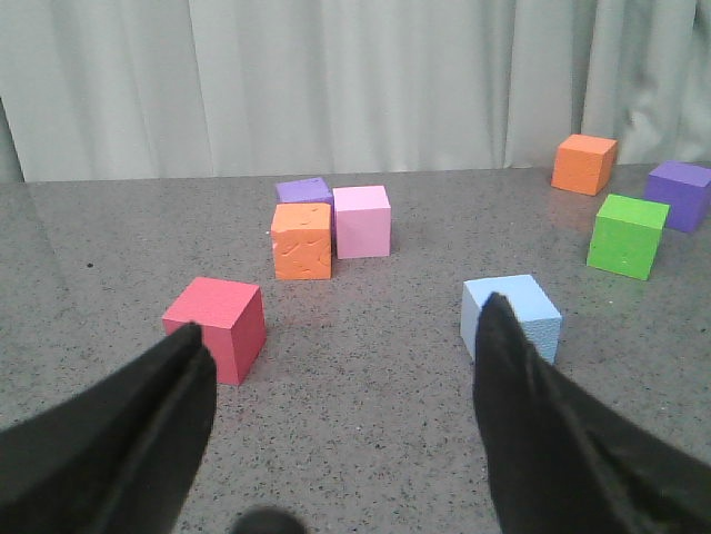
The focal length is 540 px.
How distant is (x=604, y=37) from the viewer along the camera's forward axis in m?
0.735

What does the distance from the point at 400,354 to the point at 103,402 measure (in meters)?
0.415

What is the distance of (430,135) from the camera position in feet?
2.652

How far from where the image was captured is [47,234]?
0.694m

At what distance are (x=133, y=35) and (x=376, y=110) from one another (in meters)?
0.346

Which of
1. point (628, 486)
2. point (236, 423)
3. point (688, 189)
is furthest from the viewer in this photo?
point (688, 189)

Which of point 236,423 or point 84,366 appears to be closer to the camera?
point 236,423

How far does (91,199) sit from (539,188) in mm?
632

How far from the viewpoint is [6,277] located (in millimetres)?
608

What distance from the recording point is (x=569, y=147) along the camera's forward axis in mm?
733

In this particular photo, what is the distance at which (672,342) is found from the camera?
48.1 centimetres

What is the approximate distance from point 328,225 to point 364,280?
2.87 inches

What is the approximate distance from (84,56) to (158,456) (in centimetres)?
81.3

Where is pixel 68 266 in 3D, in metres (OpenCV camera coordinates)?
(-0.328, 0.027, 0.625)

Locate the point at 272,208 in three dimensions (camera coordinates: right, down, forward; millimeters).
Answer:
(-113, -46, 736)

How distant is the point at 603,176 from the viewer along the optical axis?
74.1 cm

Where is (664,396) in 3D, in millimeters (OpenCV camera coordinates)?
(240, 120, 427)

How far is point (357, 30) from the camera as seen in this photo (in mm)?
740

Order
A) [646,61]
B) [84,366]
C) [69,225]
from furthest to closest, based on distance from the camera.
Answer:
[646,61] > [69,225] > [84,366]

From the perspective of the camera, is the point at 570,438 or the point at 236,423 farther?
the point at 236,423

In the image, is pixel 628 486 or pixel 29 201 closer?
pixel 628 486

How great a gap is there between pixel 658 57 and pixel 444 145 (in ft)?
1.016

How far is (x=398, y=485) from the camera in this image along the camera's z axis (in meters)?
0.367
